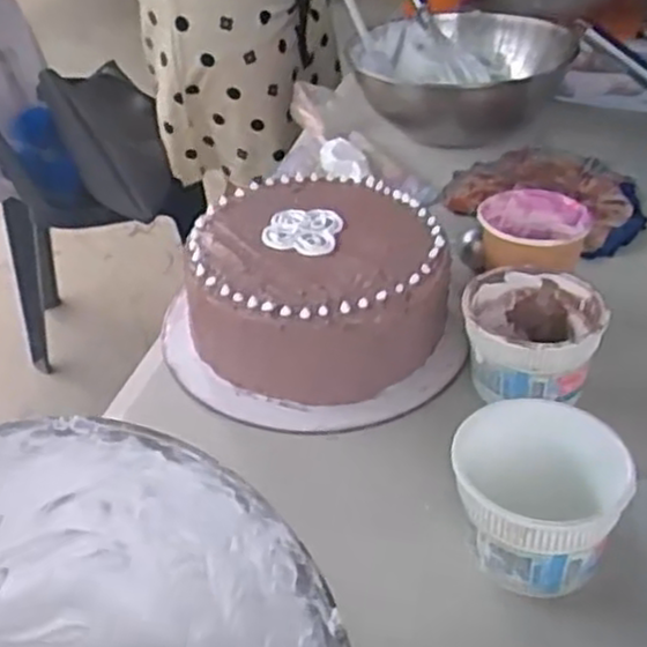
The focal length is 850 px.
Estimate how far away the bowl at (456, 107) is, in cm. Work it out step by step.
Edge pixels: (348, 64), (579, 38)
Actual size ≈ 25.4 cm
Size in the image = √((579 - 348)² + (64 - 38)²) = 232 px
Distance from the camera = focal length × actual size / size in the image = 850 × 25.4 / 232 = 93.1 cm
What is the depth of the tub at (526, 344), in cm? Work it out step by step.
Edge pixels: (462, 313), (610, 314)
Actual size ≈ 10.4 cm
Size in the image = √((610 - 462)² + (314 - 313)²) = 148 px
Distance from the camera = focal length × actual size / size in the image = 850 × 10.4 / 148 = 59.7 cm
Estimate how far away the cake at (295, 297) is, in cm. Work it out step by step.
Edge pixels: (185, 287), (450, 287)
Actual size ≈ 20.9 cm
Size in the image = 450 - 185 = 265 px
Distance from the camera = focal length × actual size / size in the image = 850 × 20.9 / 265 = 67.0 cm
